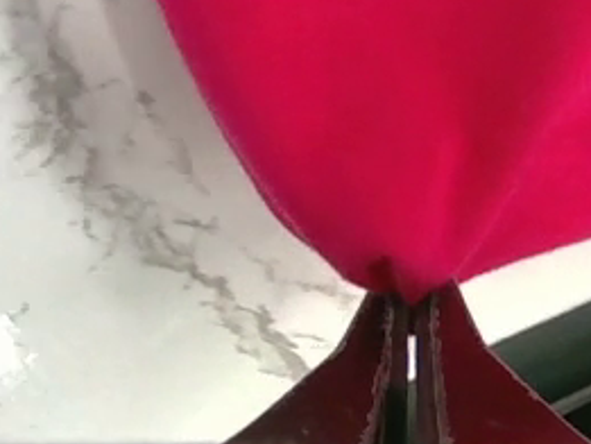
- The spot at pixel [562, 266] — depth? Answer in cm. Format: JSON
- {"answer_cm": 18.9}
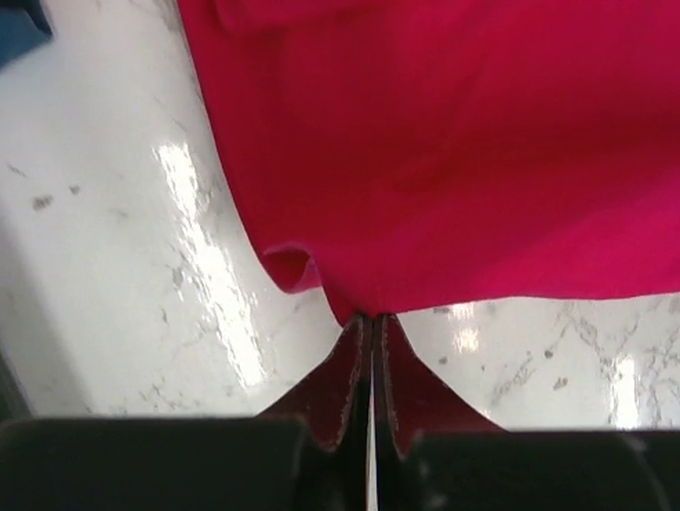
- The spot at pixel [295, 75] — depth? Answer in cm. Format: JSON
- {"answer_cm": 25.4}
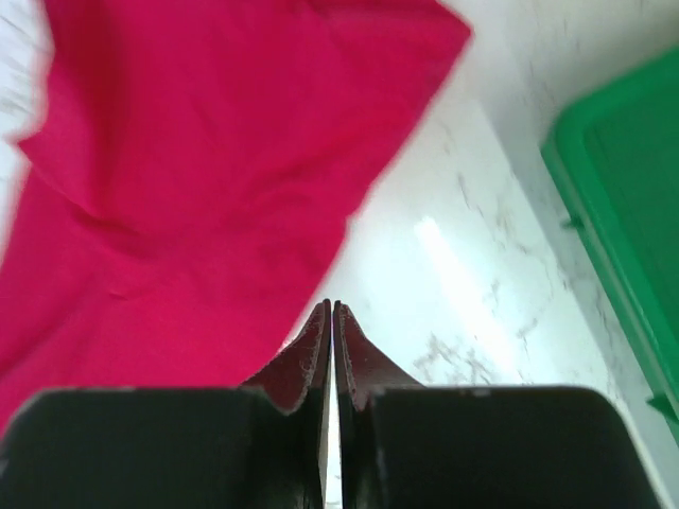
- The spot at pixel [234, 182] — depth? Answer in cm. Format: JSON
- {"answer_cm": 25.8}
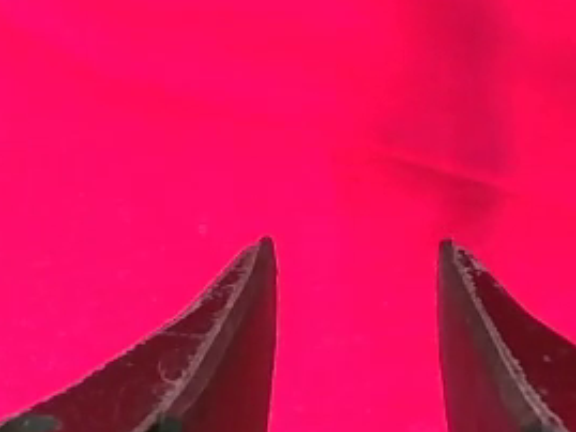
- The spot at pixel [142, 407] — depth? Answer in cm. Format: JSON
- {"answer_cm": 8.3}
